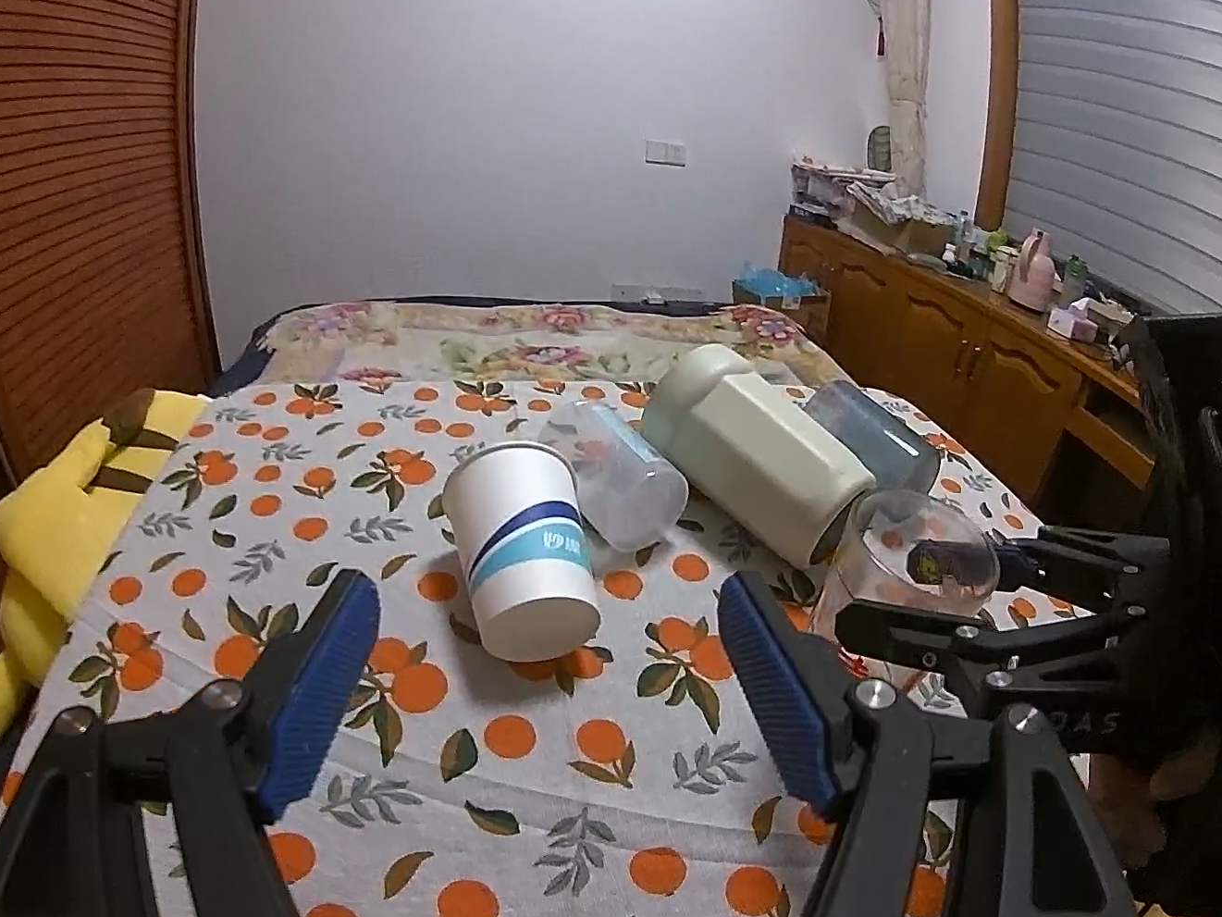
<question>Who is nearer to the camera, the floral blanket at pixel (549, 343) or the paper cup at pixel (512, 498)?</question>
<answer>The paper cup.</answer>
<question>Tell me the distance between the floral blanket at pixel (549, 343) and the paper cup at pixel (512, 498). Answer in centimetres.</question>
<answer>My estimate is 105.5 centimetres.</answer>
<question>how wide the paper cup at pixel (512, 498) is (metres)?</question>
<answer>The paper cup at pixel (512, 498): about 0.056 metres.</answer>
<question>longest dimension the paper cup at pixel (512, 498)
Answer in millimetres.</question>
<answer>Estimated 102 millimetres.</answer>
